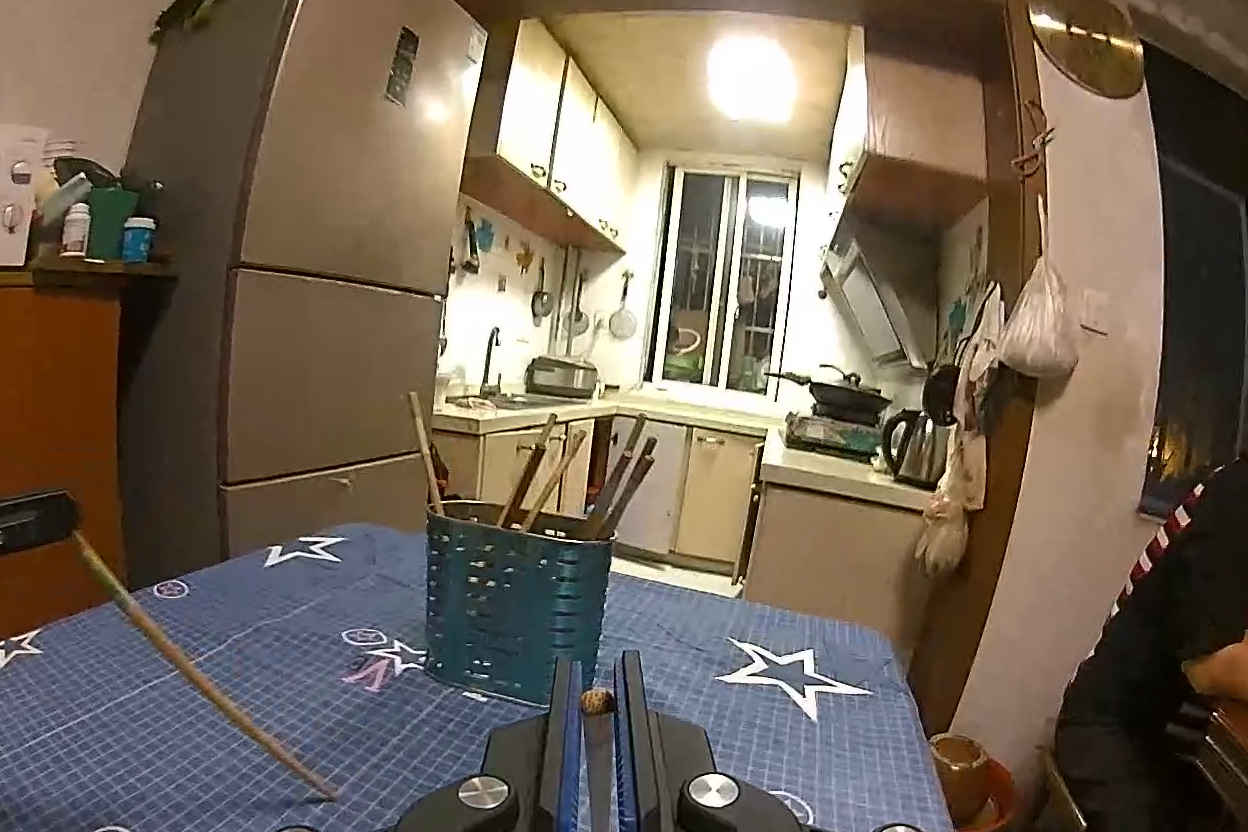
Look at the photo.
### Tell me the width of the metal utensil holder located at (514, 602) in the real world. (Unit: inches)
5.5in

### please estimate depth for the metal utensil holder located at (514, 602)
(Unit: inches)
18.0in

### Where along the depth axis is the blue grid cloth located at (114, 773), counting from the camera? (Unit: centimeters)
28.0cm

